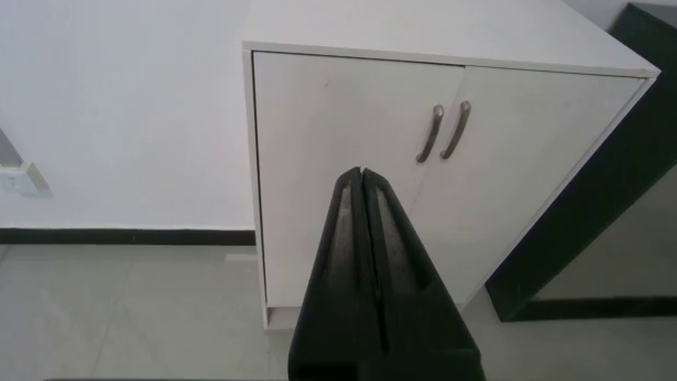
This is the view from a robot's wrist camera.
From the viewpoint of this photo, point (575, 355) is 953 millimetres away.
The range from the camera to point (35, 135) is 719 millimetres.
Looking at point (439, 248) and point (195, 246), what sits nearer the lens is point (439, 248).
In this image, the depth of point (48, 215) is roughly 881 millimetres.
